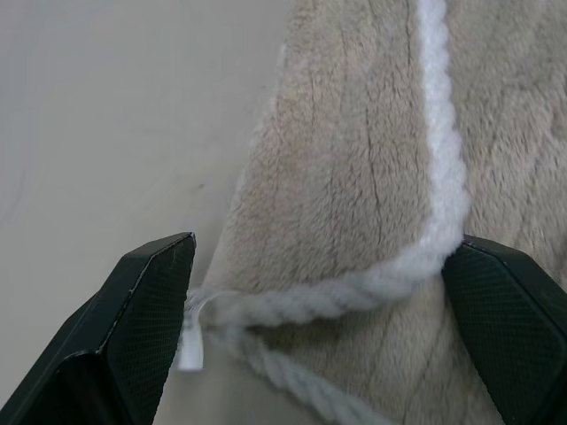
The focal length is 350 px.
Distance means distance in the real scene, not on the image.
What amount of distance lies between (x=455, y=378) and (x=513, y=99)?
0.077m

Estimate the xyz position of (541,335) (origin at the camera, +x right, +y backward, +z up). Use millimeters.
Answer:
(45, -60, -21)

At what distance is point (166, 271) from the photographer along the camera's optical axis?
3.17 inches

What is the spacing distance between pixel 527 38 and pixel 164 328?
0.410 ft

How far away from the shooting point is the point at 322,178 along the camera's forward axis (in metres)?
0.101

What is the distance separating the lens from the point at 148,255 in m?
0.076

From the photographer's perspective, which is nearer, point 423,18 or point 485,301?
point 485,301

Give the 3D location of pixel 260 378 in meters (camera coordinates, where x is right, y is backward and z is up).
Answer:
(-0.006, -0.098, -0.046)

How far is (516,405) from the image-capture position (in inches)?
2.64

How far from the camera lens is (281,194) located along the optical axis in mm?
105

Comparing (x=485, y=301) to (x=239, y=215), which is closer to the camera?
(x=485, y=301)

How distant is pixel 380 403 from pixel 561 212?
0.066 m

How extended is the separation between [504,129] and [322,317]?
0.071 m

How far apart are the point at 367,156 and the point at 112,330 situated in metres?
0.073

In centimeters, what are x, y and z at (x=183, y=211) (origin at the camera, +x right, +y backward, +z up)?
(-4.3, -15.1, 0.1)

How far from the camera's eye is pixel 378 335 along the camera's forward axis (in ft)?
0.289

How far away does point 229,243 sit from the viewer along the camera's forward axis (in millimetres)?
109

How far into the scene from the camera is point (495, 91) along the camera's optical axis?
0.099 m

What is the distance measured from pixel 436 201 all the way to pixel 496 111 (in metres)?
0.034

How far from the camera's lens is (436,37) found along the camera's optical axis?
102 mm
